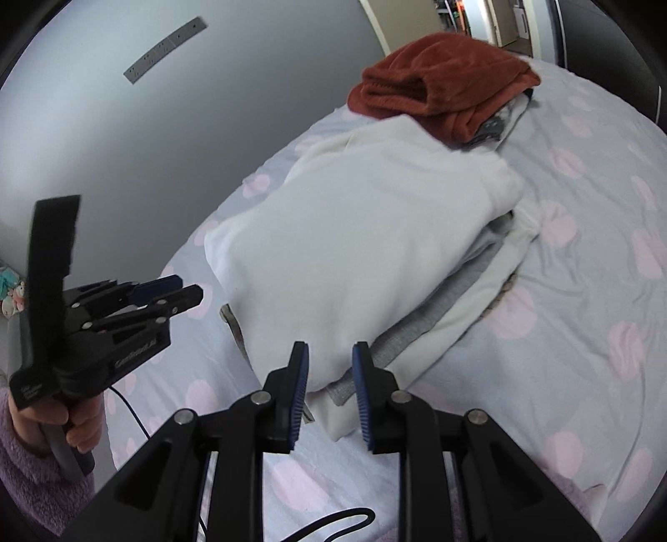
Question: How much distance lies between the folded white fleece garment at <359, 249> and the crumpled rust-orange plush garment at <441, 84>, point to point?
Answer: 0.251 meters.

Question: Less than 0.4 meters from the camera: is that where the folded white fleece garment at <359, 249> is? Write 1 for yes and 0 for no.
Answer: 1

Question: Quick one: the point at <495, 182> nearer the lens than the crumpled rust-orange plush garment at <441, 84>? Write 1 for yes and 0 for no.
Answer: 1

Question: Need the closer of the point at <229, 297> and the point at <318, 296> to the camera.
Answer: The point at <318, 296>.

